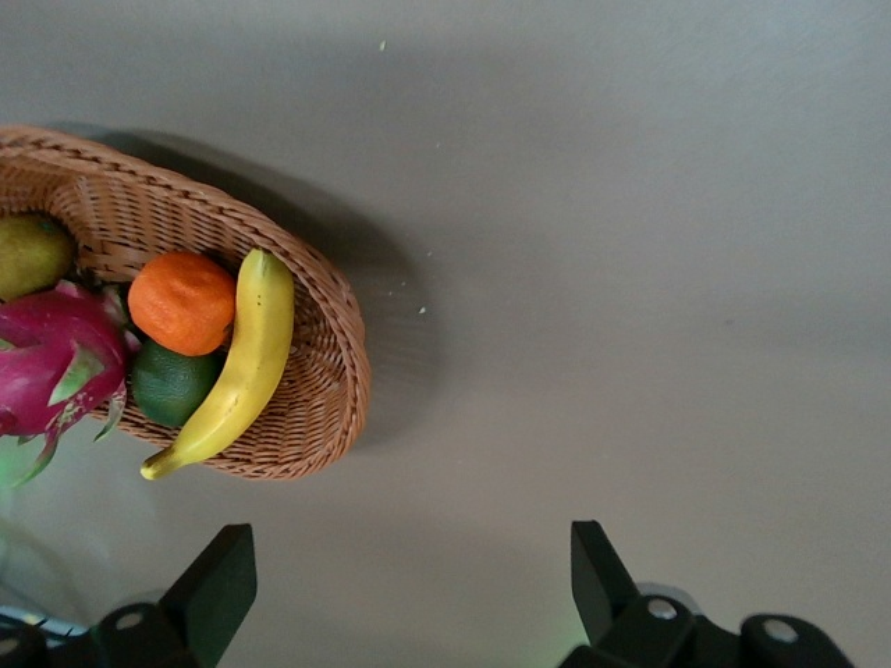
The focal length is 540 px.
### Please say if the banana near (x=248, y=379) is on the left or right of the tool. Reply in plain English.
From the hand's current position, the banana near (x=248, y=379) is to the left.

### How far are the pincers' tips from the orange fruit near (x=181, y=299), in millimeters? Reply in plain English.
Measured from the fingertips, the orange fruit near (x=181, y=299) is 273 mm away.

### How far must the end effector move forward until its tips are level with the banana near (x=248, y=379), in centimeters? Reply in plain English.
Counting only the direction the gripper points, the banana near (x=248, y=379) is ahead of the jaw tips by 24.3 cm.

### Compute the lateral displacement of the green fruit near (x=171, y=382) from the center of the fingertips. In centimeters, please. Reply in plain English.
The off-center distance of the green fruit near (x=171, y=382) from the gripper centerline is 19.7 cm left.

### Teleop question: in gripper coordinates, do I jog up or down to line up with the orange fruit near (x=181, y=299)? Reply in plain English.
To aim directly at the orange fruit near (x=181, y=299), the end effector must shift, in its own frame, up.

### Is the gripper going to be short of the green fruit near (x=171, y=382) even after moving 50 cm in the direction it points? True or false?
False.

